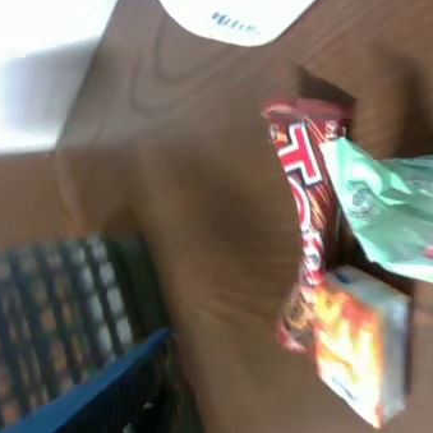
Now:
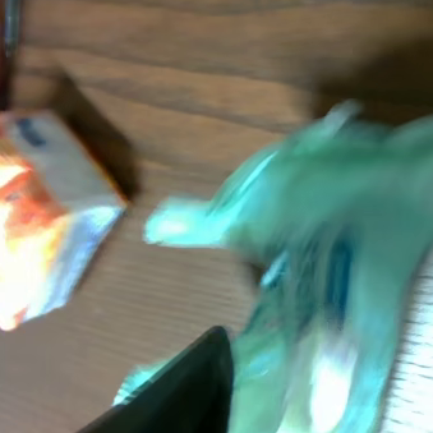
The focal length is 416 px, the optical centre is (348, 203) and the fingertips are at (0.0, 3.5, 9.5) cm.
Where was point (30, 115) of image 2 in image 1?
[337, 269]
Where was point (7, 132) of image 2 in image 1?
[330, 281]
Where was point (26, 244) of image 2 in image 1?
[362, 346]
